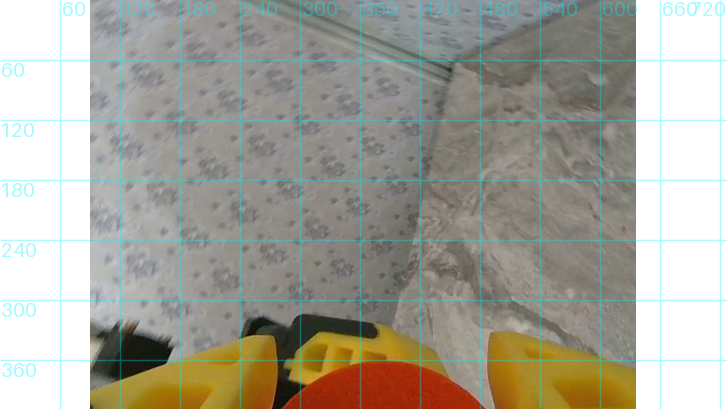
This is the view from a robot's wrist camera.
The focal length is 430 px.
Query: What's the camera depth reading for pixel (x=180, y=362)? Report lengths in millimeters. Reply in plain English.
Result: It's roughly 79 mm from the lens.
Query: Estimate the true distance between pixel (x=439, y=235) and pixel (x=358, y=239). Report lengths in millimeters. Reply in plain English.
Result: Close to 173 mm.
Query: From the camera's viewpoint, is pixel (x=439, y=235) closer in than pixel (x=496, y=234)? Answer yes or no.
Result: No
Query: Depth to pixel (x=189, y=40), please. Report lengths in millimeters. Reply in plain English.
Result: Around 688 mm.
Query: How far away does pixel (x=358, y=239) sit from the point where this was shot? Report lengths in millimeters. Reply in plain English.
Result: Maybe 806 mm.
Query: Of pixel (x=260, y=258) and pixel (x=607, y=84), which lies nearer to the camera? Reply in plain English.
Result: I'd say pixel (x=607, y=84).
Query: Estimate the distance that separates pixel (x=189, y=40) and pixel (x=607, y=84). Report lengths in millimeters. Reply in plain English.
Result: Around 607 mm.
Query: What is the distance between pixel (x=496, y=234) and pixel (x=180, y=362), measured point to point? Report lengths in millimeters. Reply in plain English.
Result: About 527 mm.
